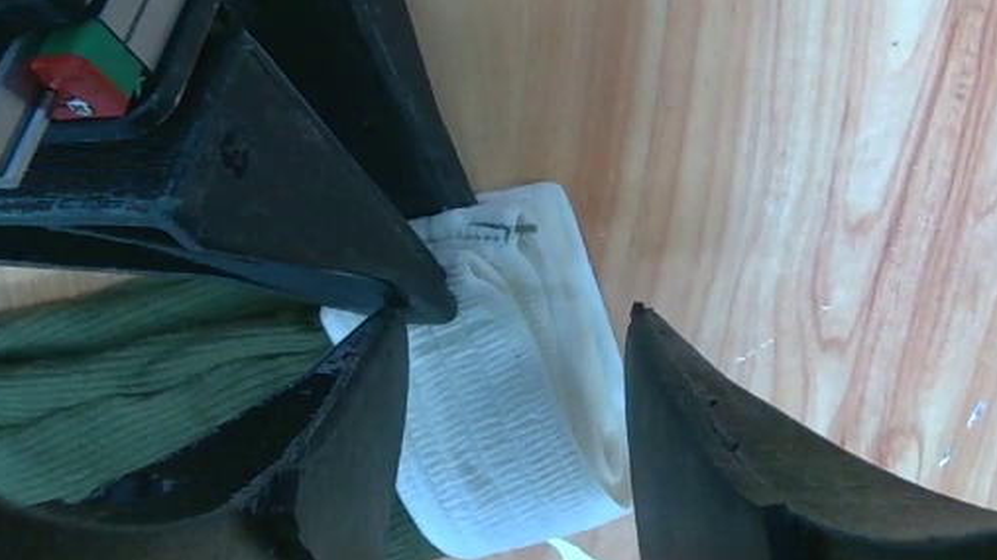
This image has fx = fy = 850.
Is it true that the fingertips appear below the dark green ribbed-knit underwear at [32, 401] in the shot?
No.

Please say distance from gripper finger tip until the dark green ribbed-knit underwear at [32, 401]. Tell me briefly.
That's about 4.3 inches.

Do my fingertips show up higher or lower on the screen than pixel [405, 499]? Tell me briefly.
In the picture, the fingertips appear higher than pixel [405, 499].

